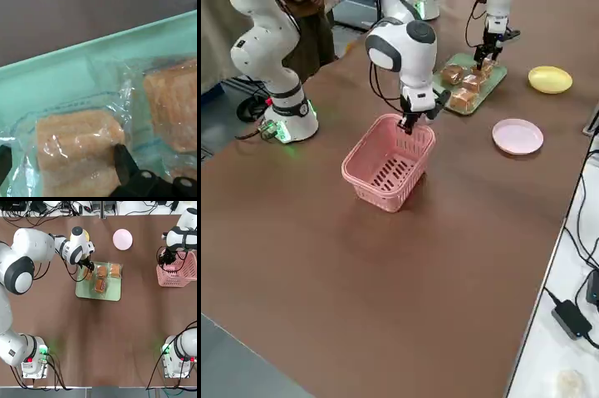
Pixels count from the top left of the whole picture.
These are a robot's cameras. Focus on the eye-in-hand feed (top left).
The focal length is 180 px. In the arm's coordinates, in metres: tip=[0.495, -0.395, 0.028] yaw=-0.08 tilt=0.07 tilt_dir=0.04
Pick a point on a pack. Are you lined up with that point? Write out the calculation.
Pack: at (77, 135)
Going straight down, the gripper lands at: (64, 147)
Error right in the picture ≈ 0.011 m
Error up in the picture ≈ 0.018 m
Picture right, in the arm's axes = (cos(yaw), sin(yaw)) = (cos(-0.08), sin(-0.08)) = (0.997, -0.080)
Picture up, in the arm's axes = (-sin(yaw), cos(yaw)) = (0.080, 0.997)
Move = error right · picture right + error up · picture up = 0.011 · (0.997, -0.080) + 0.018 · (0.080, 0.997) = (0.012, 0.017) m
Target = tip + move = (0.495, -0.395) + (0.012, 0.017) = (0.507, -0.378) m
Length of the move = √(0.012² + 0.017²) = 0.021 m
Lined up (within 0.02 m)? 0.021 ≥ 0.02, so no
